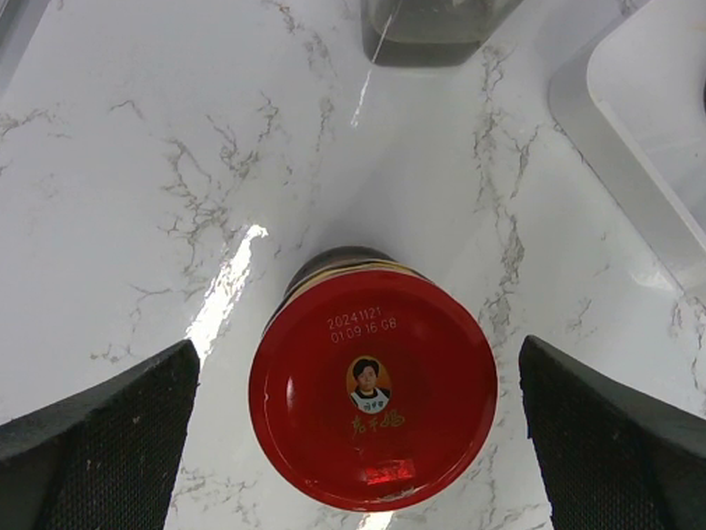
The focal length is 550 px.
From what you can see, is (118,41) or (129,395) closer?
(129,395)

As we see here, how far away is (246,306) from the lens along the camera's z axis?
0.273 metres

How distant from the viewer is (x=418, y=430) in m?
0.142

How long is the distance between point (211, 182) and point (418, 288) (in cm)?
16.0

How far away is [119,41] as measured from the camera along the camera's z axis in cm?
26.0

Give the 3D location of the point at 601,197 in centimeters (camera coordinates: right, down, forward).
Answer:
(12.7, -3.4, 27.8)

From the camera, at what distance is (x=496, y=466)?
287 mm

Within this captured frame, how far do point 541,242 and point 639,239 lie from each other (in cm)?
5.3

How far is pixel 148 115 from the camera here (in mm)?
263

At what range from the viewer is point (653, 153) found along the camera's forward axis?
27.5 cm

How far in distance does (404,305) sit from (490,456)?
0.600ft

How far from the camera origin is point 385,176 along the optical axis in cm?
27.2

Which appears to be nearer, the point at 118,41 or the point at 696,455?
the point at 696,455

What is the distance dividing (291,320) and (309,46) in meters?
0.173

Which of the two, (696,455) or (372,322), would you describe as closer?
(696,455)

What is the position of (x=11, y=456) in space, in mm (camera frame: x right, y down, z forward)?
(-48, 27, 76)

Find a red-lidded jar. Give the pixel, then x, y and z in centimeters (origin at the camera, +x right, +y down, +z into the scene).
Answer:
[372, 390], at (0.5, 3.2, 14.0)

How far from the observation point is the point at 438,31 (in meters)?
0.215
